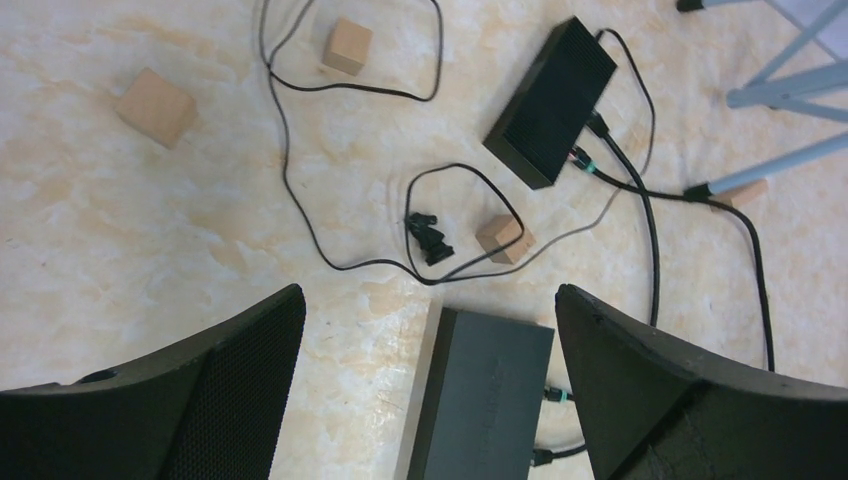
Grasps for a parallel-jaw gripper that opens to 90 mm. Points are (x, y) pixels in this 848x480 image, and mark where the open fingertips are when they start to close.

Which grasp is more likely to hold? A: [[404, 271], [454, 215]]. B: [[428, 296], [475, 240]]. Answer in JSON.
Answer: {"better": "A", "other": "misses"}

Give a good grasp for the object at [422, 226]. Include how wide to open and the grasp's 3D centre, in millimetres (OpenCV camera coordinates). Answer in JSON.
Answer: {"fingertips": [[425, 276], [428, 201]], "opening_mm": 58, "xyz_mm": [-3, -1, 340]}

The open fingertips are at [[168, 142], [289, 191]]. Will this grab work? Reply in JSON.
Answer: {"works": false, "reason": "finger_hits_object"}

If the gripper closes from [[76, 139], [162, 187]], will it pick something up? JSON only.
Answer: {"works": false, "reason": "misses"}

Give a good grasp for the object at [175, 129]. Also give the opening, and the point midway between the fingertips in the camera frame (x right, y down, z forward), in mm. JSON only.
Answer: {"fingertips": [[116, 87], [203, 141]], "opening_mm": 53, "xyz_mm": [-164, -76, 260]}

